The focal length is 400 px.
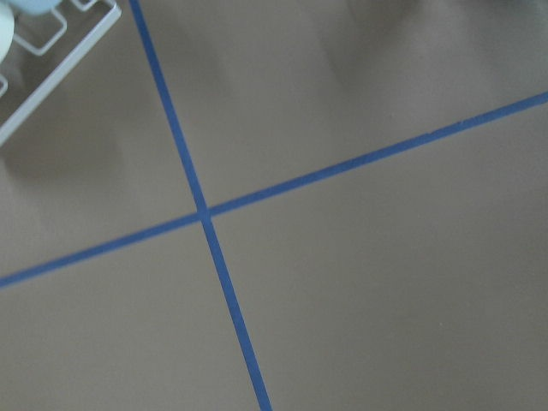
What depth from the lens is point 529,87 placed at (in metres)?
0.391

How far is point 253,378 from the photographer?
1.177ft

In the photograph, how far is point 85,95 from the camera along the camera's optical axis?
1.321 ft

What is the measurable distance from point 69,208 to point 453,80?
1.301 ft

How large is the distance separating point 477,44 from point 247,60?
0.231 m

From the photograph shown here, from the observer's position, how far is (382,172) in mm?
383

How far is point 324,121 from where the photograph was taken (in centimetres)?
39.2

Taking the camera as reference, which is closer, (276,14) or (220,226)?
(220,226)

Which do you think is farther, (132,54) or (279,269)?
(132,54)

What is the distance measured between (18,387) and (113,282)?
0.415ft

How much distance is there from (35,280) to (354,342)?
0.998 ft

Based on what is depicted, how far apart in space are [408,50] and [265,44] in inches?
5.64

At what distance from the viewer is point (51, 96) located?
40.3 centimetres

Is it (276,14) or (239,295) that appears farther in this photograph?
(276,14)

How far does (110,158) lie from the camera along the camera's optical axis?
0.392 m

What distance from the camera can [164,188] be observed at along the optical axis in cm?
38.6

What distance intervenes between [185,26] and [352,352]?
0.360 m

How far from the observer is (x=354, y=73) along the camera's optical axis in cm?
39.8

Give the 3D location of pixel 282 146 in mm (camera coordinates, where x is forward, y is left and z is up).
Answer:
(389, -8, 60)

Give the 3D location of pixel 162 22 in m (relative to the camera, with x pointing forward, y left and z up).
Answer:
(0.412, 0.116, 0.192)

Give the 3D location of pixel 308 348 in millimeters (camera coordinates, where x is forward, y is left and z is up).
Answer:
(361, -31, -128)
